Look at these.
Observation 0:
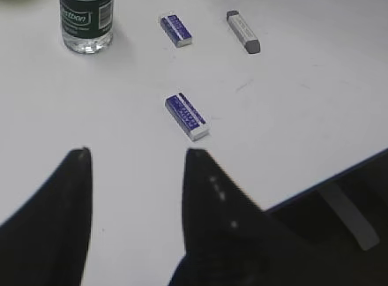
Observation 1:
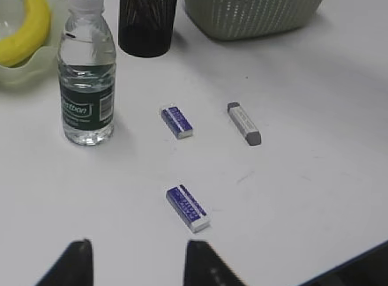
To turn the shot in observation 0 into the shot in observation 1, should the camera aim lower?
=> no
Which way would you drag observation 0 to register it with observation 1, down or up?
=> down
